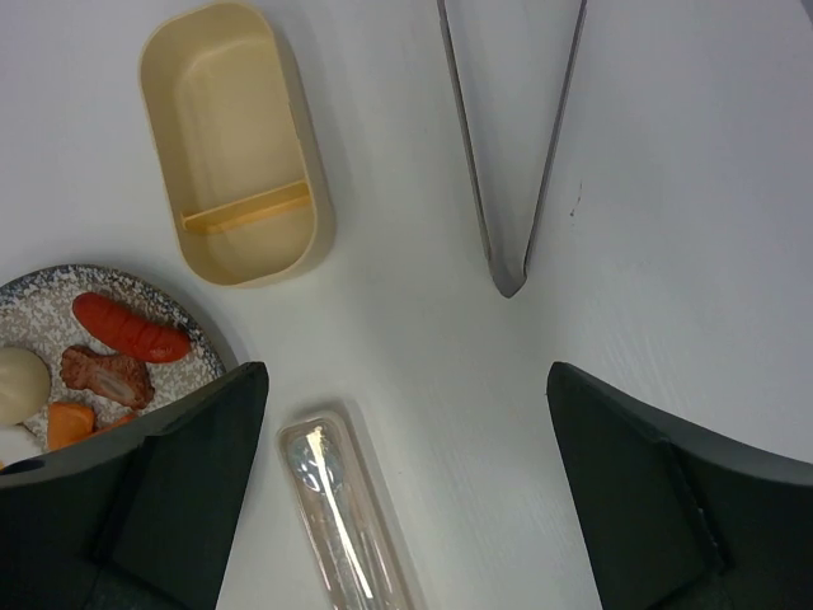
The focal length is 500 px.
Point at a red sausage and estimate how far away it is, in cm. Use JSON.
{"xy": [114, 324], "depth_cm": 35.2}
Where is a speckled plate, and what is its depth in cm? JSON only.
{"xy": [38, 323], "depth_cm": 39.1}
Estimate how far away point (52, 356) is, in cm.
39.1
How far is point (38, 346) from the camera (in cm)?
39.2
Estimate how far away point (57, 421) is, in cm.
37.0
